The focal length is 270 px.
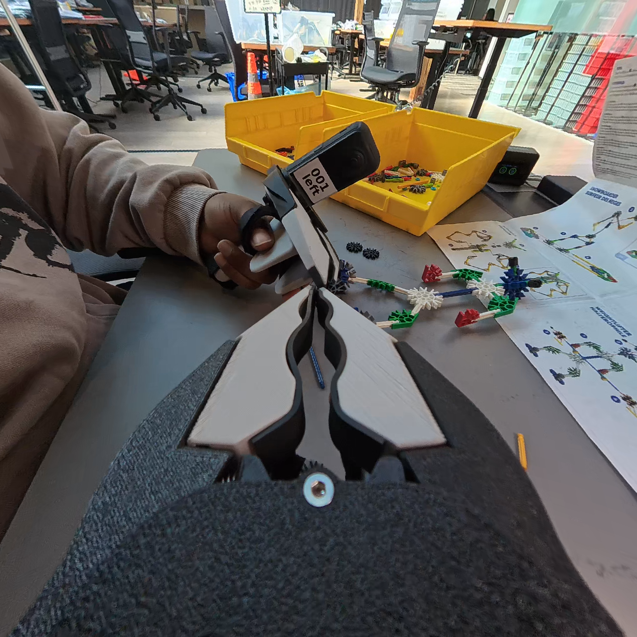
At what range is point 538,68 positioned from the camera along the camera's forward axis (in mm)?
4145

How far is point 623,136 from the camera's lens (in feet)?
1.167

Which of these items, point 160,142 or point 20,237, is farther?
point 160,142

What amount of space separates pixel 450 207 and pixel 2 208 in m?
0.530

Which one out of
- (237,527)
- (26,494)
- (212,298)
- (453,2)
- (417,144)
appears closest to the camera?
(237,527)

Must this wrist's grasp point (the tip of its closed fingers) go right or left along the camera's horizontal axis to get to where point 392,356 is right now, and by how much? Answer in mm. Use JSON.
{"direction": "right", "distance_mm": 25}

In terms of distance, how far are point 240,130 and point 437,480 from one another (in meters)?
0.682

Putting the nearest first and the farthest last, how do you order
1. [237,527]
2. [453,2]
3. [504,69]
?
[237,527] → [453,2] → [504,69]

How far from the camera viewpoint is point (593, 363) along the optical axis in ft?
0.856

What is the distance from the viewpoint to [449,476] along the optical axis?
5.8 centimetres

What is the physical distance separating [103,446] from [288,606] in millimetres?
225

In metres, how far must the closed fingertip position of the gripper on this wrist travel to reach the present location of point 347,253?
0.235

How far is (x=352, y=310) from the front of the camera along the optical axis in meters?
0.115

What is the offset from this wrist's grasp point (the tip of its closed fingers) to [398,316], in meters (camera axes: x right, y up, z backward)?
(0.080, -0.012, -0.115)

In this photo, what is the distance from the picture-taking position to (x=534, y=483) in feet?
0.621

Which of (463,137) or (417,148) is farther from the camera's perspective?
(417,148)

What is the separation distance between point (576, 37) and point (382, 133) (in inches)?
224.96

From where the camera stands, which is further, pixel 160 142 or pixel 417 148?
pixel 160 142

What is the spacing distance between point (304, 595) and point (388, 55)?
4.459 meters

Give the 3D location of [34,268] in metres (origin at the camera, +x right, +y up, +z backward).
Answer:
(-0.231, 0.040, -0.217)

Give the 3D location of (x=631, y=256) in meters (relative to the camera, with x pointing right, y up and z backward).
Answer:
(0.400, 0.079, -0.341)

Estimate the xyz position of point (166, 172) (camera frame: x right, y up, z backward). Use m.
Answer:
(-0.164, 0.157, -0.288)

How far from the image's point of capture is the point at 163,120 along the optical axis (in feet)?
10.856

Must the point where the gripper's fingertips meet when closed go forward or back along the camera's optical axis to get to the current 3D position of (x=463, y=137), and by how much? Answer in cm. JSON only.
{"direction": "forward", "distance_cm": 37.0}

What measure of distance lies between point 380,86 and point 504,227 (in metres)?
3.697

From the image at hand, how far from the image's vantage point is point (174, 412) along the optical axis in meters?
0.071

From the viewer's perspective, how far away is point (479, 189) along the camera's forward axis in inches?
20.30
